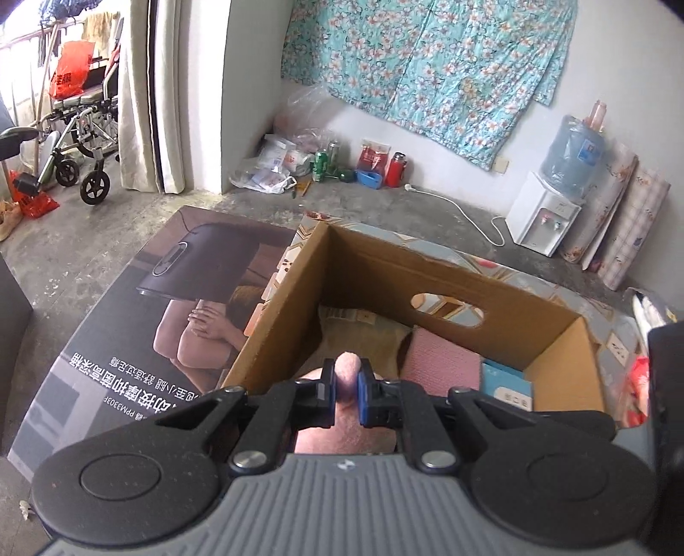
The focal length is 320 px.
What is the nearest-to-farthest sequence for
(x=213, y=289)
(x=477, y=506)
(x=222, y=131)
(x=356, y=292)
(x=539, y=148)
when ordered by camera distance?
(x=477, y=506) → (x=356, y=292) → (x=213, y=289) → (x=222, y=131) → (x=539, y=148)

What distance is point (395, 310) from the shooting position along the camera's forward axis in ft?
1.065

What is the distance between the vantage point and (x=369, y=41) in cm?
116.4

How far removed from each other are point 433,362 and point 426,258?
10.0 centimetres

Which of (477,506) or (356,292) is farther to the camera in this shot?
(356,292)

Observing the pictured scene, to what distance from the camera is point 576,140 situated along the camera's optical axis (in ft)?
3.531

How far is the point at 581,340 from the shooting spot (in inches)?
10.20

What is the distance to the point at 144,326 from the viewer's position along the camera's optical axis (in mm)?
345

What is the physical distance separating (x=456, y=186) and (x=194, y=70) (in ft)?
4.629

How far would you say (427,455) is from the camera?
0.061 meters

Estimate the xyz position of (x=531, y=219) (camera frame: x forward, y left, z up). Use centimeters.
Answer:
(140.8, -92.8, 39.1)

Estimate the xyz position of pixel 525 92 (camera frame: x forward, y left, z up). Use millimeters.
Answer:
(1160, -870, 999)

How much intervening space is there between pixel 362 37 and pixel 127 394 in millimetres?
1626

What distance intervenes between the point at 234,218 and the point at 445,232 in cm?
110.6

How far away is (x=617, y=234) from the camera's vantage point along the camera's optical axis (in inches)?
52.98

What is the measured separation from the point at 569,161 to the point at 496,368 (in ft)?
4.666

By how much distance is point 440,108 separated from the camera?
1342 mm

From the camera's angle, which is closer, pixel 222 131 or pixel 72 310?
pixel 72 310

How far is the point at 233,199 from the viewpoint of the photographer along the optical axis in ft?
4.262

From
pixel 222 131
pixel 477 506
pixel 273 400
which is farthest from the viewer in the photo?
pixel 222 131

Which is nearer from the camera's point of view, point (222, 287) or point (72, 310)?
point (222, 287)

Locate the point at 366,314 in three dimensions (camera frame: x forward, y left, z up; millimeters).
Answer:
(320, -18, -19)

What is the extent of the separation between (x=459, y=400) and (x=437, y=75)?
162.4 cm
